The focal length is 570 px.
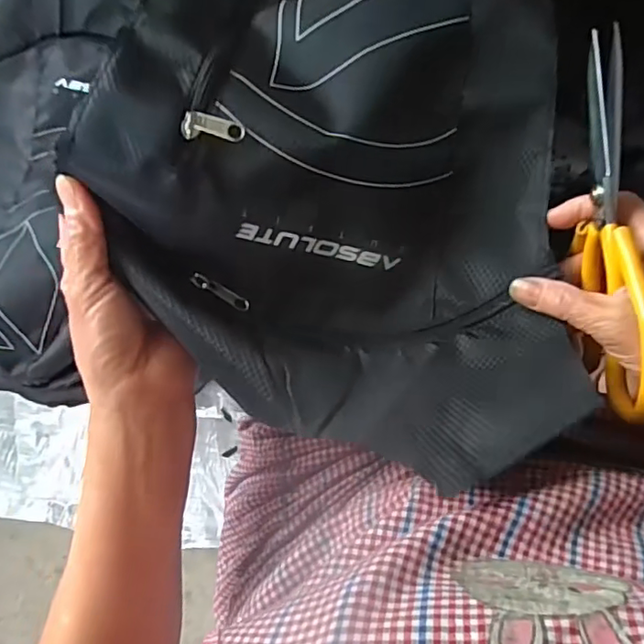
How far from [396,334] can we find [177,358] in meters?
0.124

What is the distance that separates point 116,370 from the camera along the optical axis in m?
0.300

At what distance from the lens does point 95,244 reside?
30.3 cm

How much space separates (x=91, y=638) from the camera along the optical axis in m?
0.308

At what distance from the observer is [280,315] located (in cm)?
33.5

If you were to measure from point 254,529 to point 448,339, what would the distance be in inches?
6.91

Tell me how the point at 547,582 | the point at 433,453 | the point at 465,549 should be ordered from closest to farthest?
the point at 547,582
the point at 465,549
the point at 433,453

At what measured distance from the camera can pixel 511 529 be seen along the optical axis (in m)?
0.239

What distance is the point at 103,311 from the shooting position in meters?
0.297

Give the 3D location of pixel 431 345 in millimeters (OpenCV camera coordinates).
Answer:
(64, 14, 321)

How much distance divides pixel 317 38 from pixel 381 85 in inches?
1.94

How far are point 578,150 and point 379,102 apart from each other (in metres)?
0.423

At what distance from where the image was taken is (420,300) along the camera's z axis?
0.344 m

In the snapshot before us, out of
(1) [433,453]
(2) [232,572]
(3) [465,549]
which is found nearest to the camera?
(3) [465,549]

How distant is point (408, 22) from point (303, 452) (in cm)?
25.6

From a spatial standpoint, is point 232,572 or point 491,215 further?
point 232,572

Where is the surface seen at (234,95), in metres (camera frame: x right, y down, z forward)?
(-0.044, -0.115, 0.307)

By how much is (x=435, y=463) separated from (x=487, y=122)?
0.206m

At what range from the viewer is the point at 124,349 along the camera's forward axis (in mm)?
300

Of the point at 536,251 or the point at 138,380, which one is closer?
the point at 138,380

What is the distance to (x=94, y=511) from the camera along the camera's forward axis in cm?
31.2

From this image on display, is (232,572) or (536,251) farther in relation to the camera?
(232,572)

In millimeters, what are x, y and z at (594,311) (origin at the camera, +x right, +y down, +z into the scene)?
(141, -5, 286)
